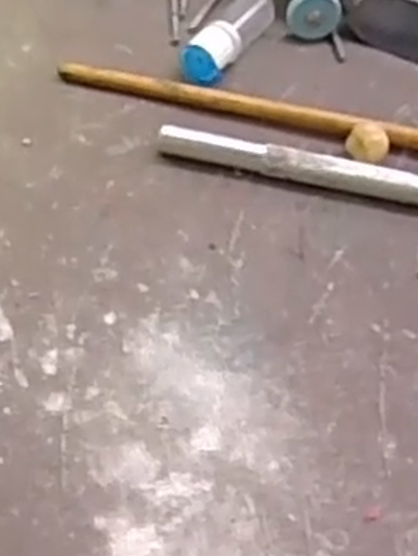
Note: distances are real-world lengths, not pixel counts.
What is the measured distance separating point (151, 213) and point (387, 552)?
0.101 meters

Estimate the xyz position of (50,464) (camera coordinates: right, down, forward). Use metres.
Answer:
(-0.034, 0.040, 0.211)

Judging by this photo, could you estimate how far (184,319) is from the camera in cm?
23.7

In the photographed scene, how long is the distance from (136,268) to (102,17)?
9.3 cm

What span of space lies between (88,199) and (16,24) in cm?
6.9

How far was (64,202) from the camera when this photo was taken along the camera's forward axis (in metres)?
0.252

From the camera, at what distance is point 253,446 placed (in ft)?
0.720

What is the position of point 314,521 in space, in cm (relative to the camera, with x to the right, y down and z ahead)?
(2.2, 5.2, 21.2)

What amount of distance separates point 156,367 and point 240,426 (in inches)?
0.94

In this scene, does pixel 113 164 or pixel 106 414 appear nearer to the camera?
pixel 106 414

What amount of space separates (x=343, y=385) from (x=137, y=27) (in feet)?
0.421

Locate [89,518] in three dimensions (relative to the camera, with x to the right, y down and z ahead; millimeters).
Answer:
(-25, 51, 205)

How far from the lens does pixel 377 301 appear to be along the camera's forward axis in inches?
9.71

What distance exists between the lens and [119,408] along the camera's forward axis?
0.221 meters

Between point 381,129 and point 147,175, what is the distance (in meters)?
0.064

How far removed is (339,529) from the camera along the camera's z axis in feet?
0.693

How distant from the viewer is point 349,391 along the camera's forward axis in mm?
231

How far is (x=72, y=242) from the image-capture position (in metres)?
0.245

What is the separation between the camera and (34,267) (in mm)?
239
